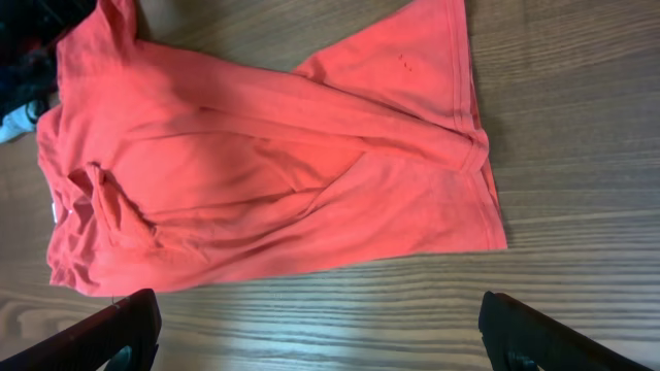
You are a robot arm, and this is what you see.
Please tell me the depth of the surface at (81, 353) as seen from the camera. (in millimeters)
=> 65 mm
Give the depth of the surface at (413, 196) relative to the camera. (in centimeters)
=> 32.7 cm
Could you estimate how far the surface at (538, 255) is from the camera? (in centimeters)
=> 28.9 cm
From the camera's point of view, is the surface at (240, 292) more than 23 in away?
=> No
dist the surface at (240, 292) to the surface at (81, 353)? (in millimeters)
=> 377 mm
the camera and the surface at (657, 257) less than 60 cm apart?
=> Yes
